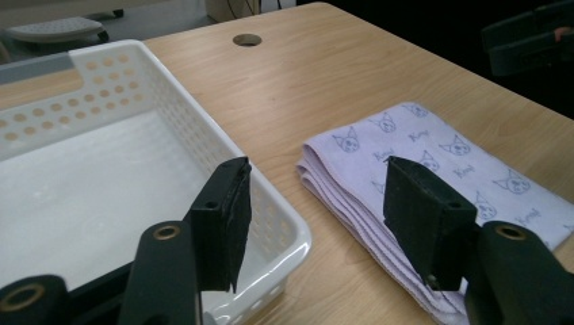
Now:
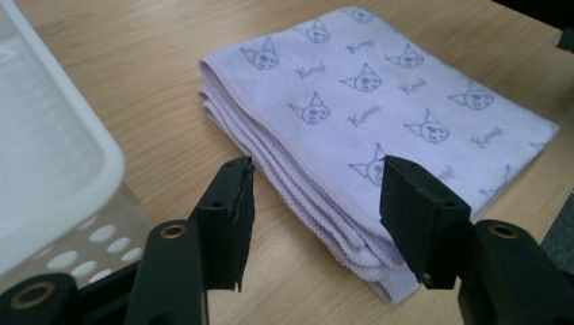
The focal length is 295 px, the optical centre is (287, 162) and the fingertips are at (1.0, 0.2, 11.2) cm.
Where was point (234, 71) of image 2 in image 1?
[330, 153]
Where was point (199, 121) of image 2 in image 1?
[296, 187]
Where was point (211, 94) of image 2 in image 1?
[311, 169]
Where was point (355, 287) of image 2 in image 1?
out of view
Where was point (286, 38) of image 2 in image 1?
[364, 128]
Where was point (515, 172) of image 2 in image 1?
[552, 248]
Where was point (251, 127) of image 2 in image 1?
[345, 198]
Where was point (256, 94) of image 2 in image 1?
[347, 172]
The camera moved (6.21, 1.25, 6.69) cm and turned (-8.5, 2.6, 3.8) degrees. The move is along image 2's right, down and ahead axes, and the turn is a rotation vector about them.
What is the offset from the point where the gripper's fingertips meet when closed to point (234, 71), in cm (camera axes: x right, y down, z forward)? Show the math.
In image 1: (330, 153)
Lens distortion: small
Without the rotation = (330, 153) rotated by (8.5, -2.6, -3.8) degrees = (315, 106)
Disparity in x = 315 - 234 = 81 px
Pixels from centre = 315 - 287 = 28 px
Depth = (focal length * move right - pixels from centre * move ahead) / disparity = (295 * 6.21 - 28 * 6.69) / 81 = (1831.95 - 187.32) / 81 = 1644.63 / 81 = 20.3 cm
Right of the camera = (x - centre x) * depth / focal length = (234 - 287) * 20.3 / 295 = -3.6 cm
Down from the camera = (y - centre y) * depth / focal length = (71 - 162) * 20.3 / 295 = -6.3 cm
Offset = (right, down, depth) - fingertips = (-3.6, -6.3, 20.3) - (1.0, 0.2, 11.2) = (-4.6, -6.5, 9.1) cm
If I closed now, would that point be between the fingertips? no
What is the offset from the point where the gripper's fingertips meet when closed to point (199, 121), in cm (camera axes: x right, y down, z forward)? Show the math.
In image 1: (296, 187)
Lens distortion: small
Without the rotation = (296, 187) rotated by (8.5, -2.6, -3.8) degrees = (283, 143)
Disparity in x = 283 - 199 = 84 px
Pixels from centre = 283 - 287 = -4 px
Depth = (focal length * move right - pixels from centre * move ahead) / disparity = (295 * 6.21 - (-4) * 6.69) / 84 = (1831.95 - (-26.76)) / 84 = 1858.71 / 84 = 22.1 cm
Right of the camera = (x - centre x) * depth / focal length = (199 - 287) * 22.1 / 295 = -6.6 cm
Down from the camera = (y - centre y) * depth / focal length = (121 - 162) * 22.1 / 295 = -3.1 cm
Offset = (right, down, depth) - fingertips = (-6.6, -3.1, 22.1) - (1.0, 0.2, 11.2) = (-7.6, -3.3, 10.9) cm
If I closed now, would that point be between the fingertips? no
